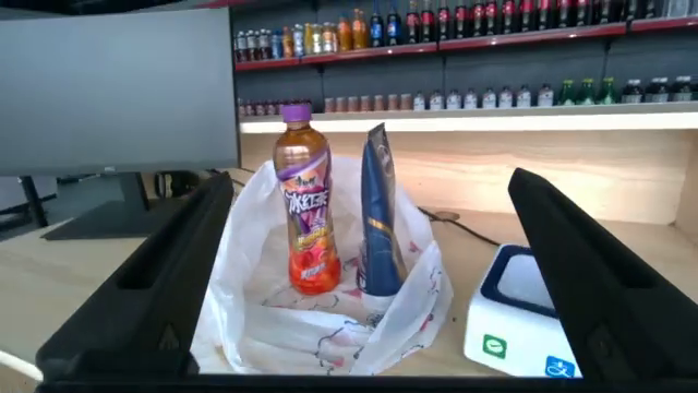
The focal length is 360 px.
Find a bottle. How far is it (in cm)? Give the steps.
Pixel: (301, 147)
Edge pixels: (296, 105), (314, 293)
Apparent size = √((314 − 296)² + (293 − 105)²) = 189 px
True size ≈ 21.5 cm
Depth = focal length × true size ÷ apparent size = 360 × 21.5 ÷ 189 = 41.0 cm
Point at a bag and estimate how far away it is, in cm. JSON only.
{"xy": [281, 332], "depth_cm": 35.4}
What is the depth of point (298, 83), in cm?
203.5
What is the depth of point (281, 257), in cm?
47.9
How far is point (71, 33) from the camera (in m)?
0.620
